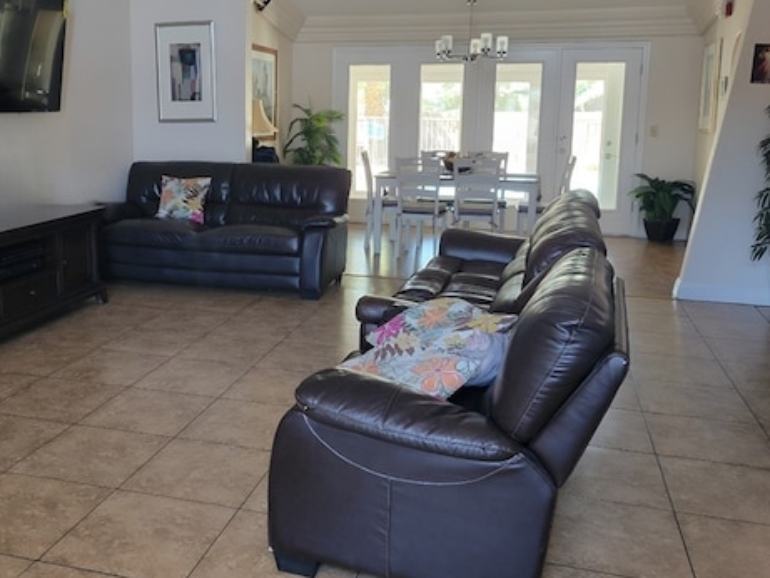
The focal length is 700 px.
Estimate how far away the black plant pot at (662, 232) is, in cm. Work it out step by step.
Endpoints: (643, 224), (679, 224)
Physical size ≈ 39.2 cm
Size in pixels = 679 − 643 = 36 px
Depth = focal length × physical size ÷ size in pixels = 700 × 39.2 ÷ 36 = 762.2 cm
